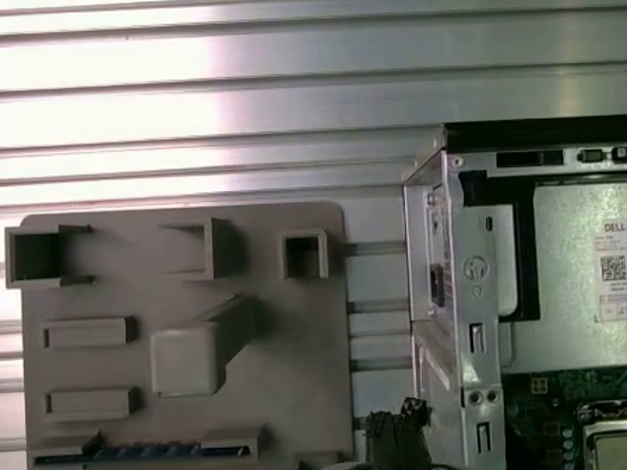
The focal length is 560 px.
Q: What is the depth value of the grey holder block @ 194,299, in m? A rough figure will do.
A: The camera is 0.38 m from the grey holder block @ 194,299.
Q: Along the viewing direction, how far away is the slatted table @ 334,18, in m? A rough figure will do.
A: Somewhere near 0.38 m.
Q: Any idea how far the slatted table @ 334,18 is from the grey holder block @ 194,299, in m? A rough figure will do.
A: Around 0.22 m, point to point.
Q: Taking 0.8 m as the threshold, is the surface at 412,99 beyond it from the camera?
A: No
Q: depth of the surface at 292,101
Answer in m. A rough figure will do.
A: Maybe 0.38 m.
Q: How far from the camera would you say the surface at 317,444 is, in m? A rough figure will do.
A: Maybe 0.38 m.
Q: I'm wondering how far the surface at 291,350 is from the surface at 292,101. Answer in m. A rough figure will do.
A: My estimate is 0.17 m.
